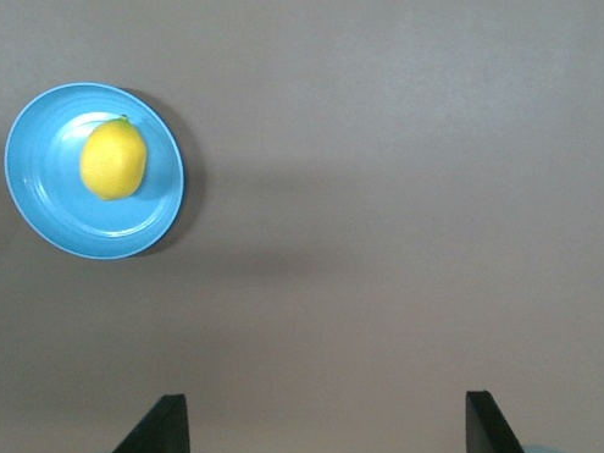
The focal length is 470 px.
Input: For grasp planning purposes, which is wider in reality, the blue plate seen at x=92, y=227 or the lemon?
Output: The blue plate
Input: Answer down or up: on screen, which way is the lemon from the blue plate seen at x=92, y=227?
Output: Up
